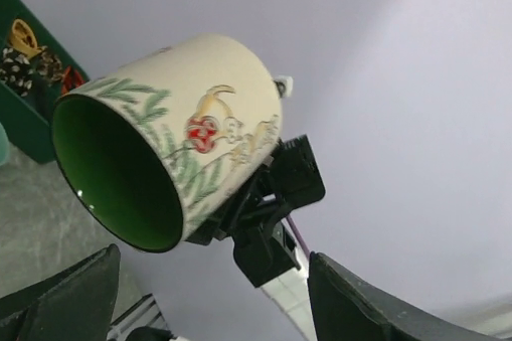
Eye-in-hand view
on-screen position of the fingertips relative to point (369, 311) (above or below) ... Above
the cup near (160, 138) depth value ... 18.7cm
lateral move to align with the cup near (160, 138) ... Left by 2.7cm
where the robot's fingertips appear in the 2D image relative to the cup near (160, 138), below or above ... Below
